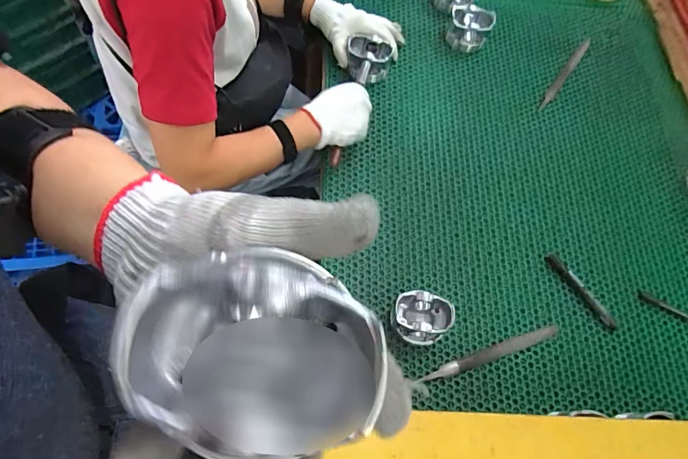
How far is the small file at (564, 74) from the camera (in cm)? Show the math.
Opposite edges: (589, 39), (540, 109)
True size across the view ≈ 16.7 cm
Apparent size = √((589 − 540)² + (109 − 39)²) = 85 px
Focal length ≈ 420 px
Depth = focal length × true size ÷ apparent size = 420 × 16.7 ÷ 85 = 82.5 cm
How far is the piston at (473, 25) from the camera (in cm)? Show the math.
Opposite edges: (445, 27), (494, 27)
True size across the view ≈ 9.4 cm
Apparent size = 494 − 445 = 49 px
Depth = focal length × true size ÷ apparent size = 420 × 9.4 ÷ 49 = 80.6 cm
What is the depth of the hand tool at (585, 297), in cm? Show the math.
Opposite edges: (546, 255), (615, 330)
True size across the view ≈ 16.0 cm
Apparent size = √((615 − 546)² + (330 − 255)²) = 102 px
Depth = focal length × true size ÷ apparent size = 420 × 16.0 ÷ 102 = 65.9 cm
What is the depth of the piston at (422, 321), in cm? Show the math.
Opposite edges: (390, 318), (455, 318)
True size across the view ≈ 9.5 cm
Apparent size = 455 − 390 = 65 px
Depth = focal length × true size ÷ apparent size = 420 × 9.5 ÷ 65 = 61.4 cm
